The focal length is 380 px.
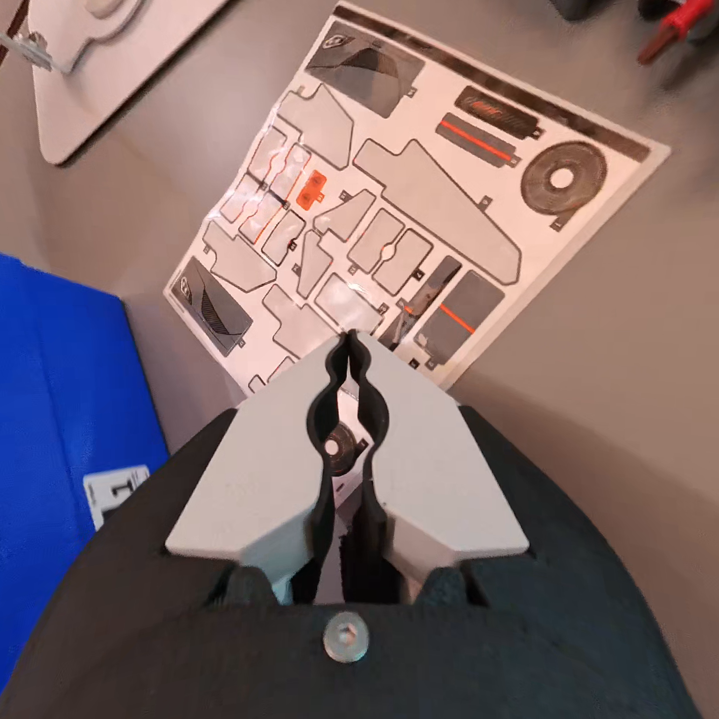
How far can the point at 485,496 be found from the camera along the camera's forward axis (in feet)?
0.24

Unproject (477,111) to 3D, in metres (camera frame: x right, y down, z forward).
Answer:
(0.041, -0.087, 0.139)

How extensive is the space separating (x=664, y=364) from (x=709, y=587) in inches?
2.36

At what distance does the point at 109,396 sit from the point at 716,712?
24.5 centimetres

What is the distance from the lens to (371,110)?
15.9 centimetres

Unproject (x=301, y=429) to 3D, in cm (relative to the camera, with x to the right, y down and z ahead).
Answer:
(-1.4, 1.7, 8.7)

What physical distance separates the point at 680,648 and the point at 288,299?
17.3cm

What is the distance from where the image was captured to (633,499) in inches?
4.28

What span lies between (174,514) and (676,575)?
5.09 inches

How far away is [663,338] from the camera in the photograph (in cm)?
10.9

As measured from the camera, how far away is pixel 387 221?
15.1cm

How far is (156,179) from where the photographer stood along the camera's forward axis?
8.66 inches

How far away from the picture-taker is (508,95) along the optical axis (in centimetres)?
13.5

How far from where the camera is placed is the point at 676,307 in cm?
10.9

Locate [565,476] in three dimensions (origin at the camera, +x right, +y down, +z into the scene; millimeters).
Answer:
(63, 37, 117)

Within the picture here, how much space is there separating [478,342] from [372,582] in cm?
9.8

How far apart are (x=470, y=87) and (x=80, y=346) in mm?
205

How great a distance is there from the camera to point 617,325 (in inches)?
4.51
